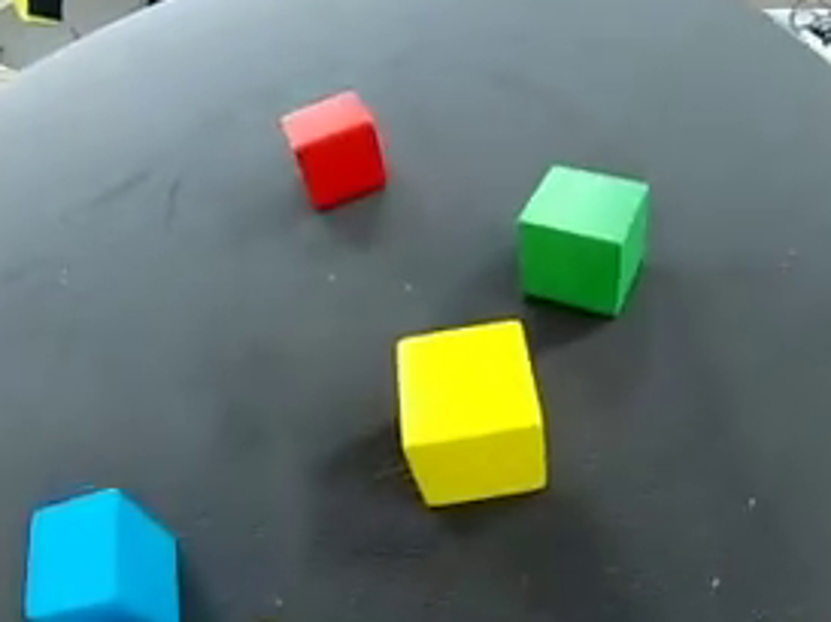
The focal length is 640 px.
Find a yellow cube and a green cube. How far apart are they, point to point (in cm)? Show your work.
Yellow cube: pixel (471, 414), depth ≈ 13.7 cm
Green cube: pixel (580, 232), depth ≈ 16.6 cm
Gap across the image ≈ 5.5 cm
Depth gap = 16.6 - 13.7 = 2.9 cm
Straight-line distance = √(gap across the image² + depth gap²) = √(5.5² + 2.9²) = 6.2 cm
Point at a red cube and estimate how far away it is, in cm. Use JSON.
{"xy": [338, 141], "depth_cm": 20.8}
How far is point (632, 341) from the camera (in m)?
0.183
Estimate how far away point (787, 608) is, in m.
0.136
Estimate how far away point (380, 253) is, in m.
0.212
